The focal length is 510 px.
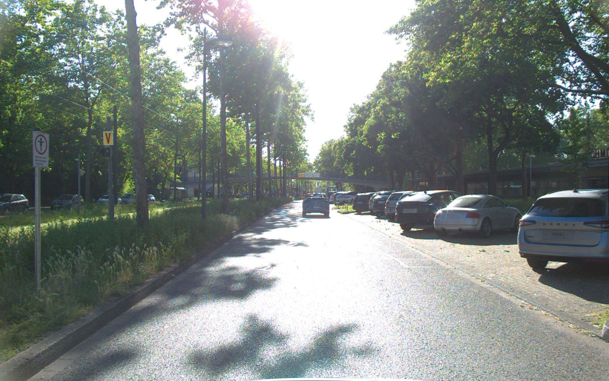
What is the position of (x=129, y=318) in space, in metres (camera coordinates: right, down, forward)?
(-2.21, 1.54, 6.30)

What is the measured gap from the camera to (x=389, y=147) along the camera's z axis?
164 ft

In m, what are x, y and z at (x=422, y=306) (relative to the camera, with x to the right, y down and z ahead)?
(1.60, 1.59, 7.22)

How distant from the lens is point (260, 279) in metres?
9.20

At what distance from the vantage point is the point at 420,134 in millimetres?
30977

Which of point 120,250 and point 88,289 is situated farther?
point 120,250

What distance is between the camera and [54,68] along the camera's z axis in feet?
108

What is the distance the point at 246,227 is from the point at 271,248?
743 centimetres

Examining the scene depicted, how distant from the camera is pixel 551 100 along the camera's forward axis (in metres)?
33.8

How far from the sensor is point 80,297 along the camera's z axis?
6.20 metres

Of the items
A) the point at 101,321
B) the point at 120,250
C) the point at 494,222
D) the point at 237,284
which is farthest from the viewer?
the point at 494,222

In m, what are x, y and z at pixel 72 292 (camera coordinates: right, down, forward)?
(-2.96, 1.25, 6.40)

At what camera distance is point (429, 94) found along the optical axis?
31535 millimetres

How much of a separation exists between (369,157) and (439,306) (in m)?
52.6

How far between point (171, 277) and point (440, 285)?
4.61 meters

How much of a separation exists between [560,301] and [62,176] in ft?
220

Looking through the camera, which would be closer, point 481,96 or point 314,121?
point 481,96

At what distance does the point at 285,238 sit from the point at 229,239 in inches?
80.7

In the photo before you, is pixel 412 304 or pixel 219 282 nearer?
pixel 412 304

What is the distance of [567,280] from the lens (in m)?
8.76

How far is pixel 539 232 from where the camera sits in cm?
924

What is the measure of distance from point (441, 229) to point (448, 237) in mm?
522

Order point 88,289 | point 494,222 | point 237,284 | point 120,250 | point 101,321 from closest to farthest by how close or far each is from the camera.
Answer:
point 101,321
point 88,289
point 120,250
point 237,284
point 494,222
